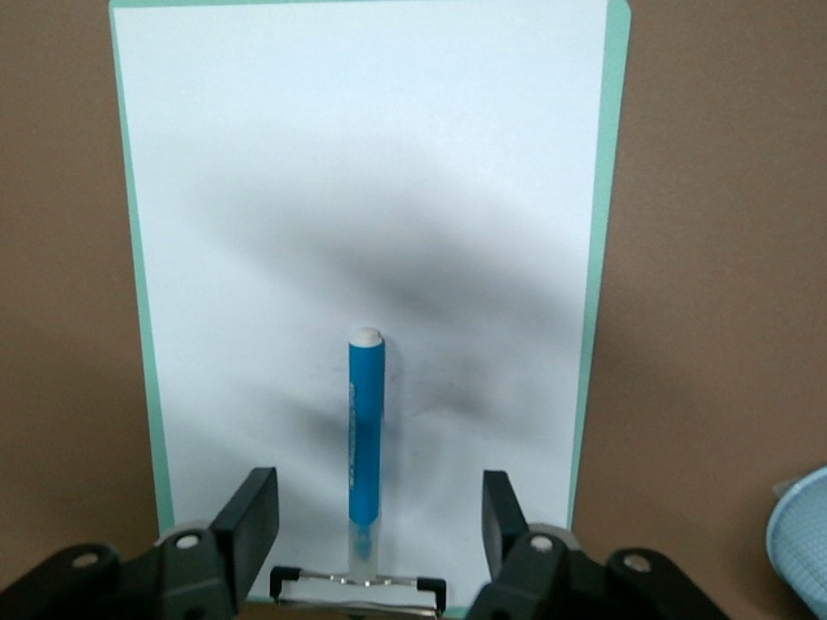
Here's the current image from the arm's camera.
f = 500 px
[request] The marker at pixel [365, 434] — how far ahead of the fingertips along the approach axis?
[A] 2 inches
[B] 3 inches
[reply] B
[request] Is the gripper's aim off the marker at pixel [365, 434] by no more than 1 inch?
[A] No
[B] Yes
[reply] B
